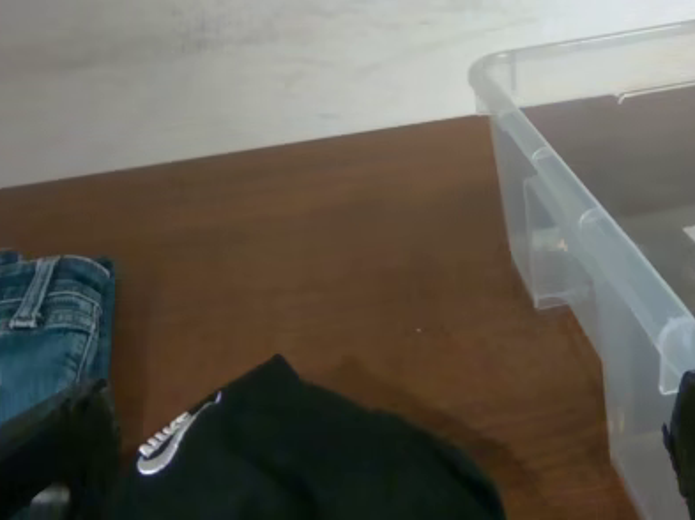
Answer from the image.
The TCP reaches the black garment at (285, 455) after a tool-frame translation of 4.7 cm to the left, 12.6 cm down and 9.6 cm forward.
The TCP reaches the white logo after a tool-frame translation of 9.8 cm to the left, 12.1 cm down and 9.5 cm forward.
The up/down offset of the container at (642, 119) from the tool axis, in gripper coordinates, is 4.0 cm down.
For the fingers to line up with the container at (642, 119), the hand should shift 15.4 cm to the right.
